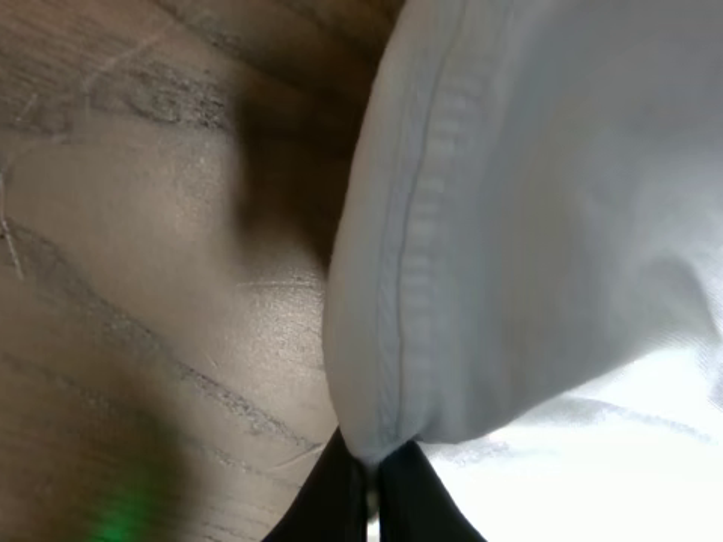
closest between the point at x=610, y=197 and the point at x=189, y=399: The point at x=610, y=197.
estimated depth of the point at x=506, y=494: 125 mm.
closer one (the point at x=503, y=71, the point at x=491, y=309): The point at x=503, y=71.
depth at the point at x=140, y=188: 86 mm.
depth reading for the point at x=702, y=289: 96 mm.
